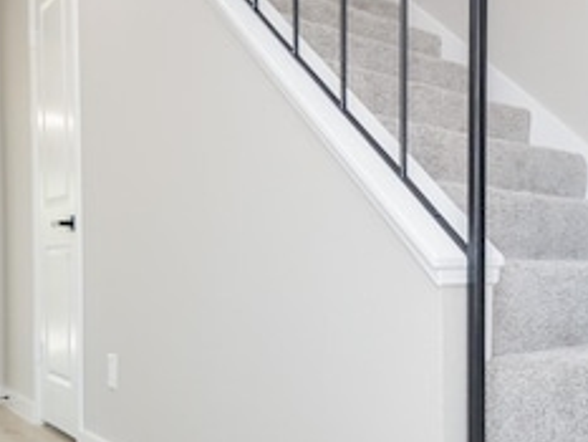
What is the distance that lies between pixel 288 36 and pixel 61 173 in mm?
1688

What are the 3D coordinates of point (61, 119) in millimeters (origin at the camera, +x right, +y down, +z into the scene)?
(-935, -413, 3177)

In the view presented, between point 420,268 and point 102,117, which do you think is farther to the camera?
point 102,117

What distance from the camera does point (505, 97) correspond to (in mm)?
2373

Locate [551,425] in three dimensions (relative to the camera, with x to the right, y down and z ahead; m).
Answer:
(0.46, 0.36, 1.14)

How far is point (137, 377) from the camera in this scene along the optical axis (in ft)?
7.73

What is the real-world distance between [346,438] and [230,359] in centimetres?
51

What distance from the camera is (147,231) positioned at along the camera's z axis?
2.33m

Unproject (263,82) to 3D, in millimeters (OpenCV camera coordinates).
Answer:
(-56, -331, 1730)

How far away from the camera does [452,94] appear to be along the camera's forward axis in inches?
86.6

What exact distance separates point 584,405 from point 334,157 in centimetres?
69

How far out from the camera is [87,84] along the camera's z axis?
290cm

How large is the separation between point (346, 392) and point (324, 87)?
0.68 metres

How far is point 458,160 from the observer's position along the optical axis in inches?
69.8

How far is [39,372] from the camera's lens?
3368 millimetres

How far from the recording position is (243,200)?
1.78 metres

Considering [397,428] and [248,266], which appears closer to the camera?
[397,428]

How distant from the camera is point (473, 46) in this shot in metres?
1.18

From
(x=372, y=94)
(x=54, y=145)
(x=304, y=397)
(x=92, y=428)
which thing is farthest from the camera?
(x=54, y=145)

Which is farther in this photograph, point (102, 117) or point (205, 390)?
point (102, 117)

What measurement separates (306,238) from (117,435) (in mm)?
1366

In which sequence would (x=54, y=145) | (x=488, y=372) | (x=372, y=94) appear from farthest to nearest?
1. (x=54, y=145)
2. (x=372, y=94)
3. (x=488, y=372)

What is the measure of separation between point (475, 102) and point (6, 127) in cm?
338
